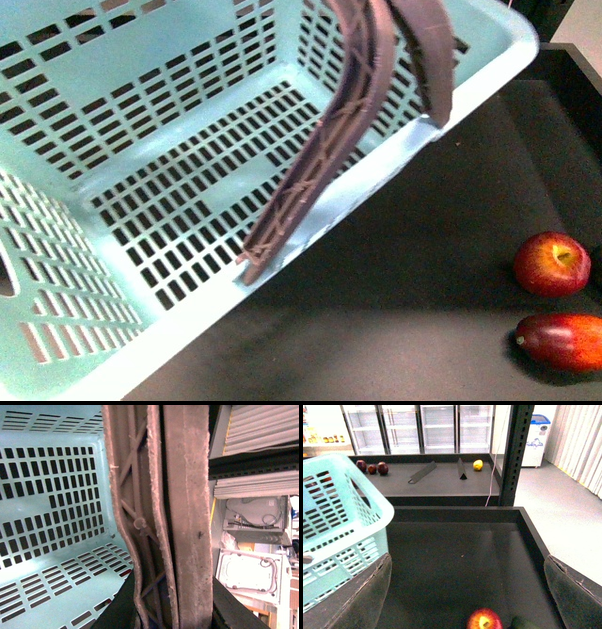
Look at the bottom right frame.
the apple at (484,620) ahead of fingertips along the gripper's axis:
161 mm
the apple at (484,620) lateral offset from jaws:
61 mm right
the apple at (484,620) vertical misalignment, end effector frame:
322 mm down
